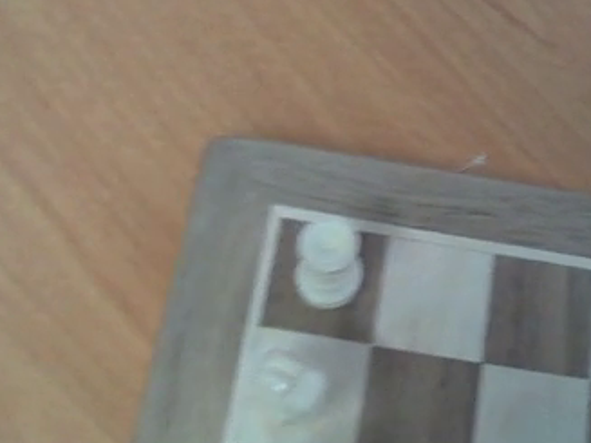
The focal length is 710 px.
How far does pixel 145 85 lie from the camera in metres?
0.24

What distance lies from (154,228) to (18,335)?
49mm

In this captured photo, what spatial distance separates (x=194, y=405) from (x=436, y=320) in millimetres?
66

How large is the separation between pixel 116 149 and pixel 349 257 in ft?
0.34

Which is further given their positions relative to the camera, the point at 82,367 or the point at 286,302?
the point at 82,367

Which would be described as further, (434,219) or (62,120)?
(62,120)

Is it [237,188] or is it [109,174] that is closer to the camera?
[237,188]

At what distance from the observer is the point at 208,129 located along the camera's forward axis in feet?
0.77

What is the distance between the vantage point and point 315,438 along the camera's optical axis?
176 mm

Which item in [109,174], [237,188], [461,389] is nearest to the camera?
[461,389]

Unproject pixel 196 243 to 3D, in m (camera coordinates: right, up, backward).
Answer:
(-0.026, -0.006, -0.195)

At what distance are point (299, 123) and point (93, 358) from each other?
9.5 centimetres

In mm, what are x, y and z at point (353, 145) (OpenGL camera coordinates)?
(19, 24, -230)

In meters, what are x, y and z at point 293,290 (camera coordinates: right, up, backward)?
(0.000, -0.018, -0.189)

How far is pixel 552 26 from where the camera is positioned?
24.4cm

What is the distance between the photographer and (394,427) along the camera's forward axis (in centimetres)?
17.6

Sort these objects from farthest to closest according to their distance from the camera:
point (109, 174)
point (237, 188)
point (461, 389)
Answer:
1. point (109, 174)
2. point (237, 188)
3. point (461, 389)

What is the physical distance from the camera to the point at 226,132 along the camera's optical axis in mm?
232

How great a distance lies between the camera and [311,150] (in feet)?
0.67

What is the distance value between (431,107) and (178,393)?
12.2 cm

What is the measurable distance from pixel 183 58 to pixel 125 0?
30mm

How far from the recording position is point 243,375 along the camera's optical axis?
0.18 m

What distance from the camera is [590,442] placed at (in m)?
0.17
